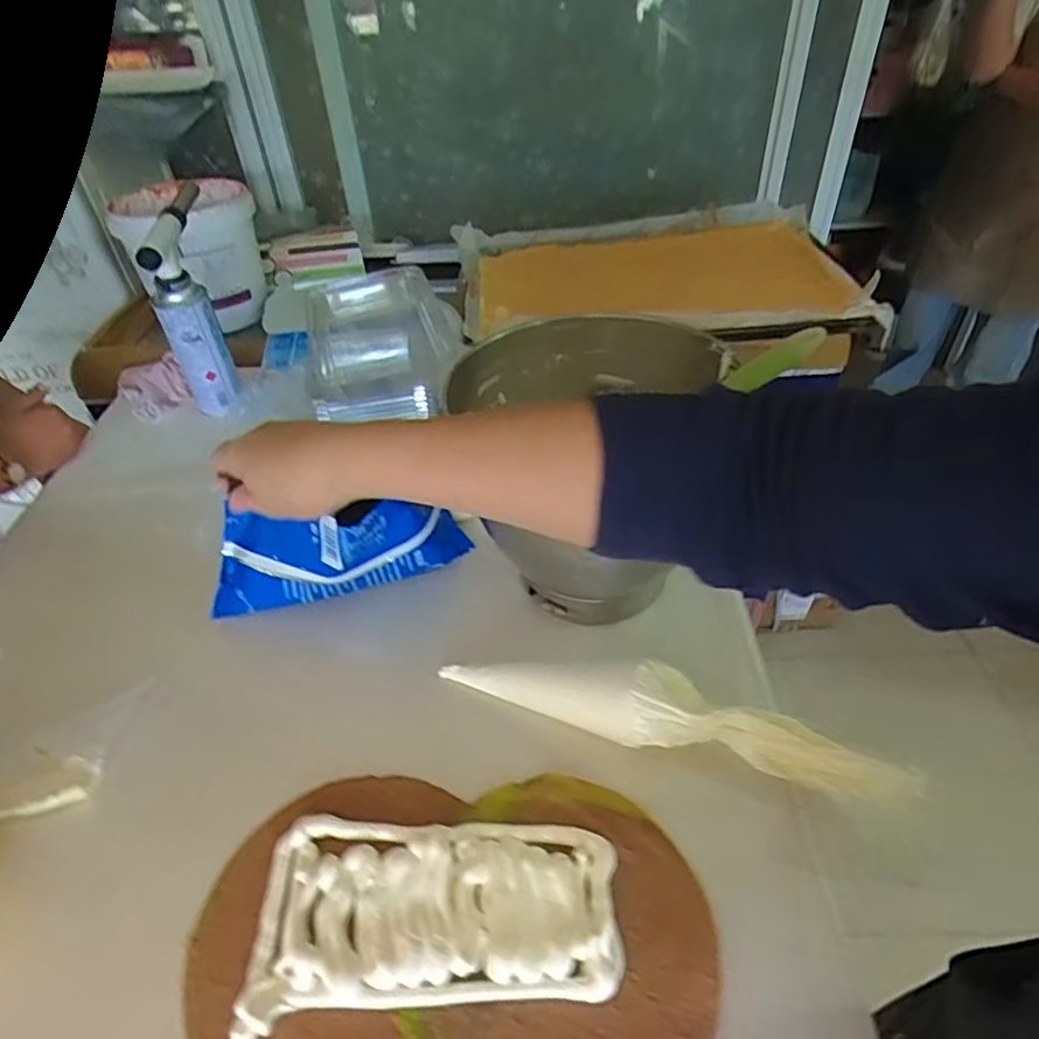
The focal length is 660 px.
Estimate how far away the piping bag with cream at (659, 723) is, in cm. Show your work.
Edge pixels: (505, 663), (916, 798)
Real size ≈ 33.5 cm
Size in the image = √((916 − 505)² + (798 − 663)²) = 433 px
Depth = focal length × real size ÷ size in the image = 660 × 33.5 ÷ 433 = 51.1 cm
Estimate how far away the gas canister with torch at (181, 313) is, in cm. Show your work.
Edge pixels: (175, 196), (221, 417)
Real size ≈ 29.9 cm
Size in the image = √((221 − 175)² + (417 − 196)²) = 226 px
Depth = focal length × real size ÷ size in the image = 660 × 29.9 ÷ 226 = 87.3 cm
